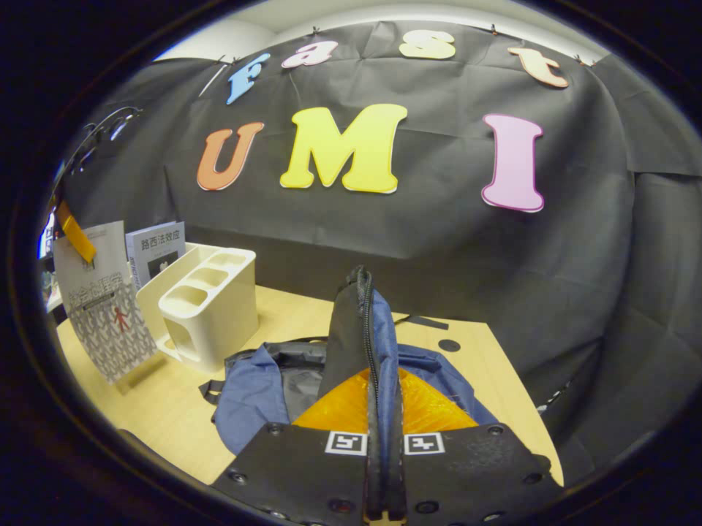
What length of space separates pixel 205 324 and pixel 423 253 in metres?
0.501

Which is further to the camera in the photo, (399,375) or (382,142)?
(382,142)

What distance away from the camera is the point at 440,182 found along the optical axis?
20.60 inches

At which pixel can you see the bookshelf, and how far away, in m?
[210, 307], 0.325 m

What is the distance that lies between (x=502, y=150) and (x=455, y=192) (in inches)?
7.22

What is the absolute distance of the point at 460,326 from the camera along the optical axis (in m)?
0.591

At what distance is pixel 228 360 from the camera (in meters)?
0.358

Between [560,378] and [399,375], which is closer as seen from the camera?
[399,375]

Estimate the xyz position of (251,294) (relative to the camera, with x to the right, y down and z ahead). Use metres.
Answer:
(-0.213, 0.069, 0.478)

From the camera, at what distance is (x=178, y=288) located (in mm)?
354

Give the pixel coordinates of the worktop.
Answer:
(151, 409)

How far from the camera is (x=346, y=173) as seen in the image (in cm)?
60.5

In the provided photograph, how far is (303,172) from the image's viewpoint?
2.117 feet

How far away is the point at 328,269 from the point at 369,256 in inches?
5.02

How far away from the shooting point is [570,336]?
44.2 cm

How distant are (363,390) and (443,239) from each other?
0.513m

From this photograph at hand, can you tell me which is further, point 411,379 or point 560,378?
point 560,378

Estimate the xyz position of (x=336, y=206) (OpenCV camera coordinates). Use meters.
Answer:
(-0.040, -0.172, 0.626)

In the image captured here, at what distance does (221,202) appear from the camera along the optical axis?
2.462 feet
